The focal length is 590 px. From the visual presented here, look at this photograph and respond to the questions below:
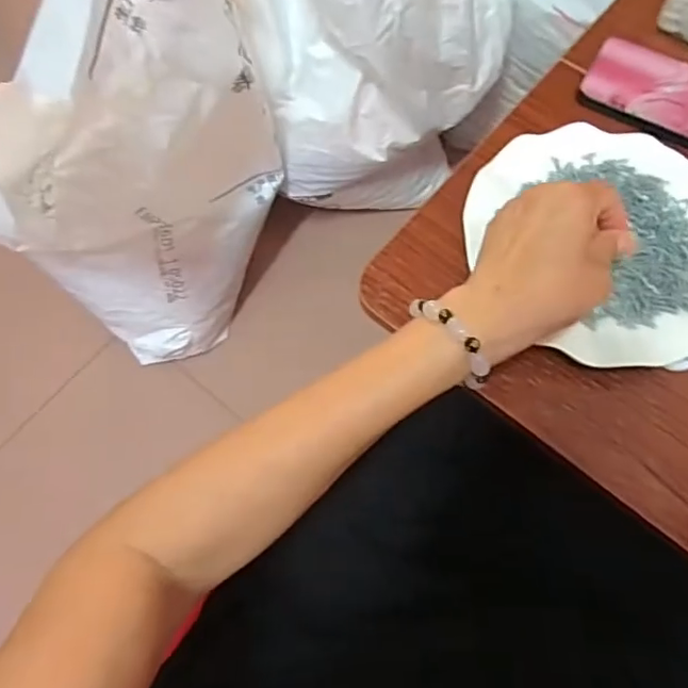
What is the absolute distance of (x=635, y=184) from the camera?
1.379ft

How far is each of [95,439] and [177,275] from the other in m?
0.629

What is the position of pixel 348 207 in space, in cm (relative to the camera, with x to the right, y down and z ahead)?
(0.7, -22.9, 96.9)

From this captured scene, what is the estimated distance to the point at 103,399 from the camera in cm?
129.6

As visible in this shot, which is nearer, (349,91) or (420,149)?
(349,91)

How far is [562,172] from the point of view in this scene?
430 millimetres

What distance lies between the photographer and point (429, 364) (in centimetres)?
30.8

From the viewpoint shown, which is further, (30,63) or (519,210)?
(30,63)

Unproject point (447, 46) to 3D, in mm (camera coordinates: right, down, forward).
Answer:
(126, -363, 690)

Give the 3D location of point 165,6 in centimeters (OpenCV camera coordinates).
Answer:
(-16.1, -30.3, 50.9)

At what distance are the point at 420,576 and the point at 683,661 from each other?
8.06 inches

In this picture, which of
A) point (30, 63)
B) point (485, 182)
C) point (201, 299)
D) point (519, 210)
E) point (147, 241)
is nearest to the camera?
point (519, 210)

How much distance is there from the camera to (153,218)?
75.1 centimetres

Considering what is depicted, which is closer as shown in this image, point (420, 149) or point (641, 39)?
point (641, 39)

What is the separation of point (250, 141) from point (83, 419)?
31.38 inches

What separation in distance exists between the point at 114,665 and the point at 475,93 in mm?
741

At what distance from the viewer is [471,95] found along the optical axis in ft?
2.507

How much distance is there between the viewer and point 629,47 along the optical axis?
18.61 inches

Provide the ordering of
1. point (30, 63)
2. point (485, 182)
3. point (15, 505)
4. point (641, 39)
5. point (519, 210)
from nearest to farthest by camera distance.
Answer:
1. point (519, 210)
2. point (485, 182)
3. point (641, 39)
4. point (30, 63)
5. point (15, 505)

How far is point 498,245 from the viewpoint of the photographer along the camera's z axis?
334mm

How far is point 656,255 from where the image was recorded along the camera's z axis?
405 mm

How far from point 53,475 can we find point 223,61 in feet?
3.161

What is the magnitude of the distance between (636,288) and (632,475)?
0.124 metres
